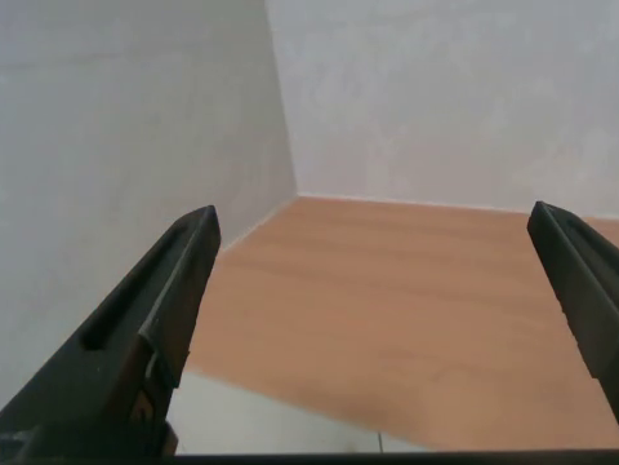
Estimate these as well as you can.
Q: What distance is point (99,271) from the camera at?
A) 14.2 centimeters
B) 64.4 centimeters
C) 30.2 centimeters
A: B
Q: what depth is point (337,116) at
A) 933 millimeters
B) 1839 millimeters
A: A
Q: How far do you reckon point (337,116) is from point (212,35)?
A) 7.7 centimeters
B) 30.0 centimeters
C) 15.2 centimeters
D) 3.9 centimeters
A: B
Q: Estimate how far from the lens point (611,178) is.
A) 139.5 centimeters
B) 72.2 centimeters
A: B
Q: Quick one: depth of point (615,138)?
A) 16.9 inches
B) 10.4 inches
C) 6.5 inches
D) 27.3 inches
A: D
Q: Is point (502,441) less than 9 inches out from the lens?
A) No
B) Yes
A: A
